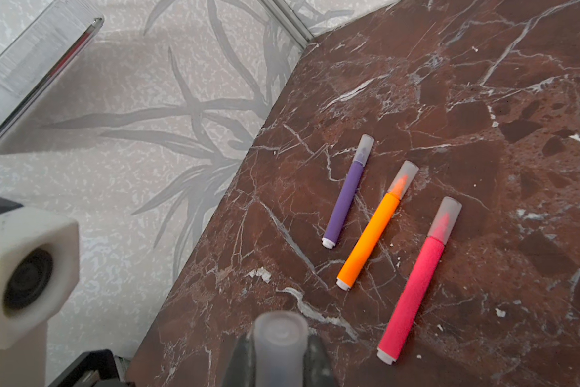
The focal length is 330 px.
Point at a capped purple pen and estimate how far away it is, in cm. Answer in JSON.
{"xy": [347, 194], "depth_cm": 38.1}
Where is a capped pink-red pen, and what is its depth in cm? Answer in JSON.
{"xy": [418, 287], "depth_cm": 26.5}
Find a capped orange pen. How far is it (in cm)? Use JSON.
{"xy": [375, 228], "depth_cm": 32.6}
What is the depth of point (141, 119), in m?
0.62
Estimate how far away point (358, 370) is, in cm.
27.5
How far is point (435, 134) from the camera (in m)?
0.35
